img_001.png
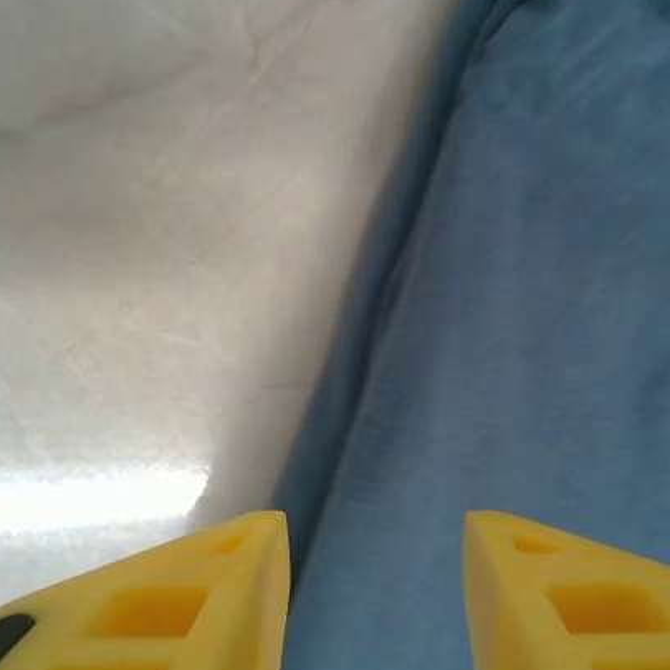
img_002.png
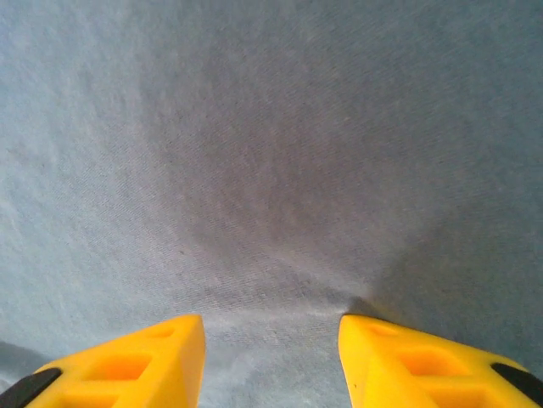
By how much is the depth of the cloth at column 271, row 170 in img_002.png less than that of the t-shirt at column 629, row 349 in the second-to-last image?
9.2 cm
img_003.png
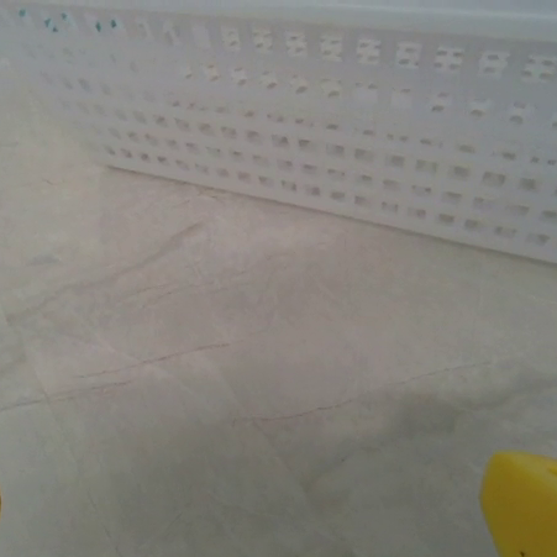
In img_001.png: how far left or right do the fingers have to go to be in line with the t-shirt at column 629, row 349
Right 6.9 cm
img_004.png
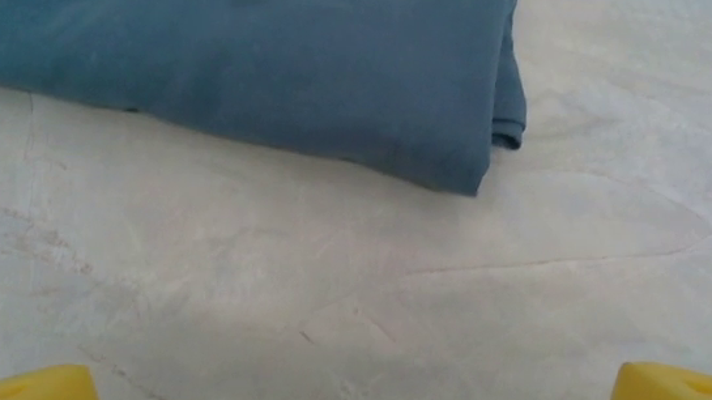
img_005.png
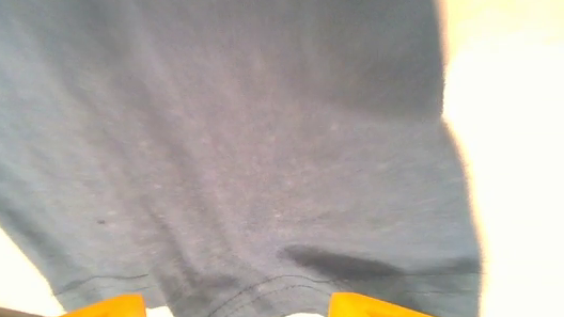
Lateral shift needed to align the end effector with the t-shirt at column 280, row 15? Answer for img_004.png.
Left 2.6 cm
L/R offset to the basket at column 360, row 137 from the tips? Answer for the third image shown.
Right 4.4 cm
